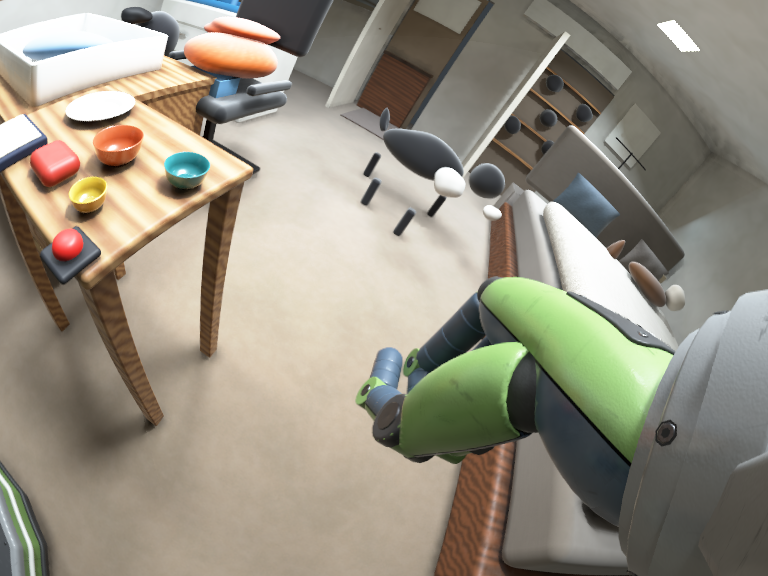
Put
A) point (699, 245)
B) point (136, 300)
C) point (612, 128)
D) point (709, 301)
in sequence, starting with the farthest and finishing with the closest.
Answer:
point (612, 128) > point (699, 245) > point (709, 301) > point (136, 300)

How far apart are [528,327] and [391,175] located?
2782mm

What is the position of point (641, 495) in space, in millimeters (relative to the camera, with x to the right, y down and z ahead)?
(39, 31, 30)

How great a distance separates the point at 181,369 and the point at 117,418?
0.305m

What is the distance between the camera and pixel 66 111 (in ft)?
1.233

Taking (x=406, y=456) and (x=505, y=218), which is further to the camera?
(x=505, y=218)

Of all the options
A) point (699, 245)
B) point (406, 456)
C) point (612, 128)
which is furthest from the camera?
point (612, 128)

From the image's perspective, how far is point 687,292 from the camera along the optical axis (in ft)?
7.620

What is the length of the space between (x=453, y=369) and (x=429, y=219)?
248.2 cm

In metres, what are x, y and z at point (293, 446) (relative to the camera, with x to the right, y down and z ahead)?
(-0.315, 0.552, 0.998)

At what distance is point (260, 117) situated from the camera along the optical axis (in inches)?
92.04

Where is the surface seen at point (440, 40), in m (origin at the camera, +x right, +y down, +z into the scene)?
(0.664, -2.909, 2.960)

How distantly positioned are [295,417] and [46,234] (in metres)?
0.981

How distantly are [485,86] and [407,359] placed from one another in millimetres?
4124

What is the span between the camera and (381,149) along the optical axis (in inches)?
117.31

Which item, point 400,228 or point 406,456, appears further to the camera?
point 400,228

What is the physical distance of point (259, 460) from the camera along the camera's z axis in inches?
35.78

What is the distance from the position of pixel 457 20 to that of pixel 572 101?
5.387ft

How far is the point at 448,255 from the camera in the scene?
227.0cm

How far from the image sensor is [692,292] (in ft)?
7.391

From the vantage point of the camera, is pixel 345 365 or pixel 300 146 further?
pixel 300 146

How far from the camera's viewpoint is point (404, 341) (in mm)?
1558

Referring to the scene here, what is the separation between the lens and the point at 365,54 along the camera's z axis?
2911 mm
